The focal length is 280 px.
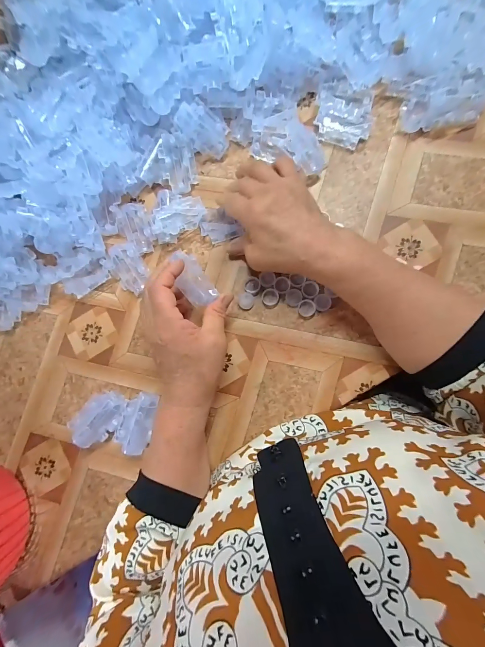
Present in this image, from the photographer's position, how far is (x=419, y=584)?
0.14 meters

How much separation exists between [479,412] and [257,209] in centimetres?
28.0

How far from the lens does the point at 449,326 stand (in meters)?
0.26

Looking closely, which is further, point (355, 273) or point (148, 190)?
point (148, 190)

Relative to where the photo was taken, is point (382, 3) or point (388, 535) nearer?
point (388, 535)

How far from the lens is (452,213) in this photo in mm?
333

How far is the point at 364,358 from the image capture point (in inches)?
12.99

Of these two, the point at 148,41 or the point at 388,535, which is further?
the point at 148,41

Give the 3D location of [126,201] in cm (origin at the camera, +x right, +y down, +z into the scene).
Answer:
(-15.6, -16.4, 38.0)

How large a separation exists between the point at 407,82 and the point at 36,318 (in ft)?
1.83

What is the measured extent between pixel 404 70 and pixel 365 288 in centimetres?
28.4

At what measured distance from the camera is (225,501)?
0.760 ft

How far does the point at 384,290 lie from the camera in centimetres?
27.1

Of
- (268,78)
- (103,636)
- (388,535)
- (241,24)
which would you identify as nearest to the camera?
(388,535)

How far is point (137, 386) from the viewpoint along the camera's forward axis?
36.0 cm

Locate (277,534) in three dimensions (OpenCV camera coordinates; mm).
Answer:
(24, 141, 189)

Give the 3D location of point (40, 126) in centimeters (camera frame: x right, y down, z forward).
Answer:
(-23.6, -22.9, 32.9)

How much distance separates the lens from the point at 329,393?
33.2cm

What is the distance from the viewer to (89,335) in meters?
0.37

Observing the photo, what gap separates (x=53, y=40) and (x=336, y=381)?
50.8cm

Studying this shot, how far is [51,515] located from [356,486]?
38.0 cm

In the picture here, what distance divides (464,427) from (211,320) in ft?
0.90

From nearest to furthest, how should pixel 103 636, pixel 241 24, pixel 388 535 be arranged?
pixel 388 535
pixel 103 636
pixel 241 24
